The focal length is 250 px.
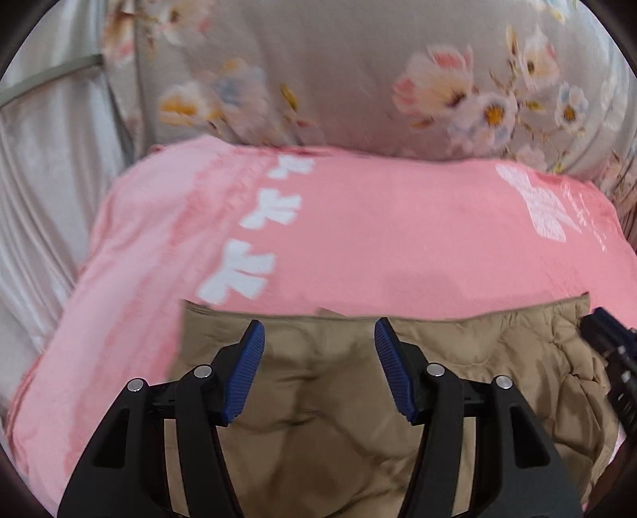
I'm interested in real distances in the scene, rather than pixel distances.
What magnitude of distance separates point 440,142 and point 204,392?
0.614 metres

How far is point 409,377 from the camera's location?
72 mm

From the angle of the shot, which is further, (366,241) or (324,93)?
(324,93)

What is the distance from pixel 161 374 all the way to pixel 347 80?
22.10 inches

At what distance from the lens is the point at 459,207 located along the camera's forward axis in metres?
0.386

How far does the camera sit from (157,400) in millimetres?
60

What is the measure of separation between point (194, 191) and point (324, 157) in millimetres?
298

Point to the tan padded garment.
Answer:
(318, 422)

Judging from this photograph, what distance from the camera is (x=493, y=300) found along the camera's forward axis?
258mm

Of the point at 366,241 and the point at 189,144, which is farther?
the point at 189,144

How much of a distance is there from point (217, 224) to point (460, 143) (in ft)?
1.876

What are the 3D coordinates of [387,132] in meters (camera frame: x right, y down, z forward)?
(0.155, -0.282, 0.483)

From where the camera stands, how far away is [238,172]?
0.469 metres

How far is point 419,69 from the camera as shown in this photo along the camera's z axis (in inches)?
13.19

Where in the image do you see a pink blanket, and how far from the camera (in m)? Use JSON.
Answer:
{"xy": [378, 222], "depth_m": 0.379}

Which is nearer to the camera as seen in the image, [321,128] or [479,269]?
[479,269]

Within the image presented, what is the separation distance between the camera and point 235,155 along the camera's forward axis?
0.519 meters

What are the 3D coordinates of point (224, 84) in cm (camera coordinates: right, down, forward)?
(-20.9, -38.5, 41.4)

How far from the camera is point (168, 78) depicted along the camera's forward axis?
0.372 m
